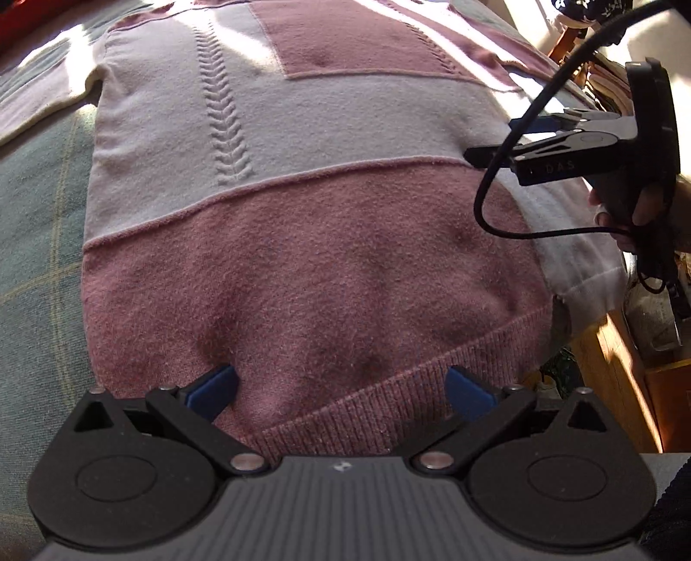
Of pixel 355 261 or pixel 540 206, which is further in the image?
pixel 540 206

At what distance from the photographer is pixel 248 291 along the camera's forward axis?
0.512 ft

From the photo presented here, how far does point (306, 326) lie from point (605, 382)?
130.7cm

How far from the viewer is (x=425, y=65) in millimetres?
250

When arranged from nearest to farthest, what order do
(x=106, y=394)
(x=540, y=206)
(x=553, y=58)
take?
(x=106, y=394) < (x=540, y=206) < (x=553, y=58)

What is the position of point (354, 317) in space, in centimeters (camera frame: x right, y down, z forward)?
(0.7, 1.3, 16.2)

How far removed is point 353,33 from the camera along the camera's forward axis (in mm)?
244

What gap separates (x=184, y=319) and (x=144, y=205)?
0.248 feet

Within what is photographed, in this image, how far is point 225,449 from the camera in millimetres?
63

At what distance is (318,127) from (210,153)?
0.073 m

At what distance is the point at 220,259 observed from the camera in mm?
156

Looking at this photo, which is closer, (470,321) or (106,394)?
(106,394)

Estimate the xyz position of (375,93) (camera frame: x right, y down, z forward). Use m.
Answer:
(0.026, -0.155, 0.217)

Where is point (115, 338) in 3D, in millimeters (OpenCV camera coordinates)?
(-115, 24, 133)

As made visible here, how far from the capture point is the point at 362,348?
0.522 feet

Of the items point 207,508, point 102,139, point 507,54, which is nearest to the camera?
point 207,508

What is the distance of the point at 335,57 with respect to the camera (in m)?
0.225

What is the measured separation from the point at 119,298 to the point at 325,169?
139 millimetres

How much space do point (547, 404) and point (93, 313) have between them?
0.202 m

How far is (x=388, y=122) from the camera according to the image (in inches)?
8.24

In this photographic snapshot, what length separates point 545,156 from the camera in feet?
0.529

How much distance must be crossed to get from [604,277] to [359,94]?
27.4 cm

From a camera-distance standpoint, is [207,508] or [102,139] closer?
[207,508]
